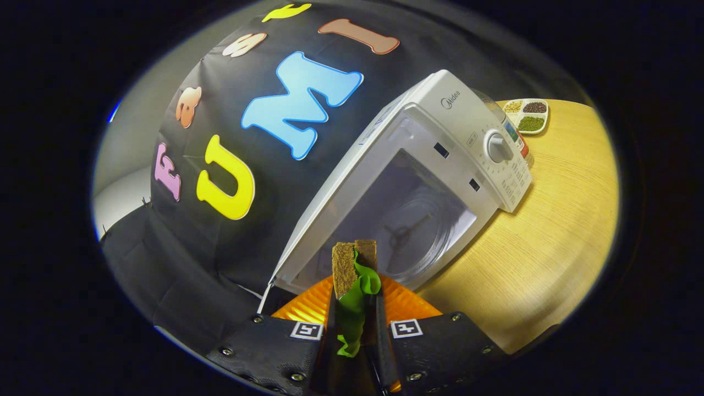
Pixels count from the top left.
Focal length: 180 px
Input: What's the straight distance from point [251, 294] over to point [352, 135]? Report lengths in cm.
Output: 102.6 cm
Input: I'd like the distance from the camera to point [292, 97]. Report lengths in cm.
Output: 43.8 cm
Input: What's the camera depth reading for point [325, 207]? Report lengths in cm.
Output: 17.4 cm
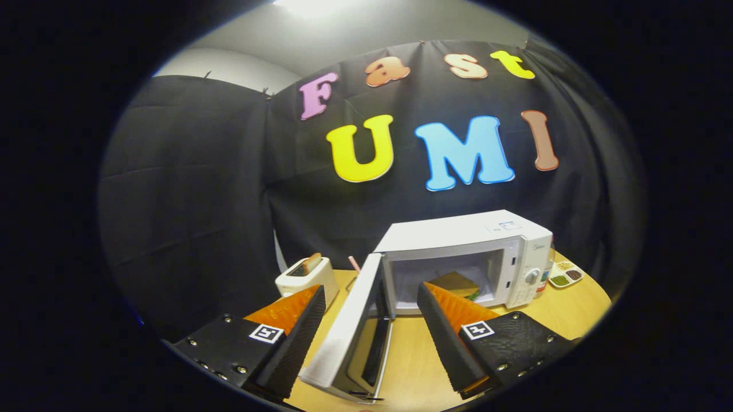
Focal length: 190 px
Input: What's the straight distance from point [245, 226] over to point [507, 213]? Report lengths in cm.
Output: 112.3 cm
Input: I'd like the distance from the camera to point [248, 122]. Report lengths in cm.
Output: 80.3 cm
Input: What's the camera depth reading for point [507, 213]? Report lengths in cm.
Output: 47.8 cm
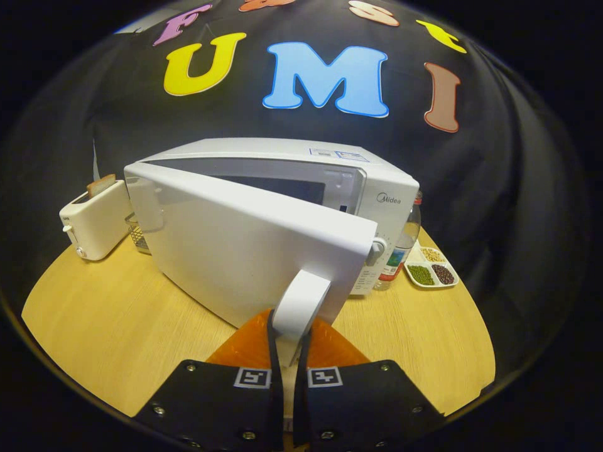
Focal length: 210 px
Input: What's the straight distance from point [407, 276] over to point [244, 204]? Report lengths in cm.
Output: 40.0 cm
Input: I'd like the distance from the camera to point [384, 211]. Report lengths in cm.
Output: 22.8 cm
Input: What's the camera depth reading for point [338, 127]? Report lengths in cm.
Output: 51.8 cm
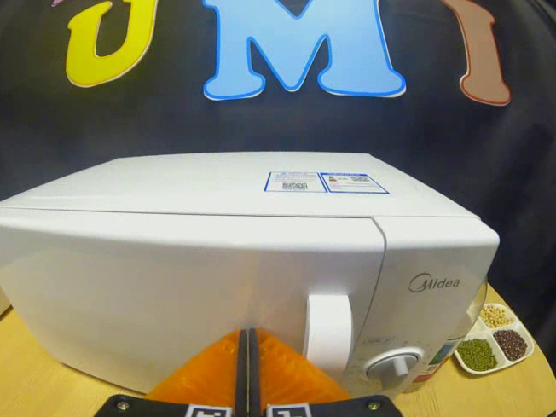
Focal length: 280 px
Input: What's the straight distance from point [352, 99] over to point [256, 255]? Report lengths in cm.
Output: 43.5 cm
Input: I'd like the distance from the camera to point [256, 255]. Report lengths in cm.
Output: 11.4 cm
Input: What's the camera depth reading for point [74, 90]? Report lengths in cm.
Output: 48.4 cm
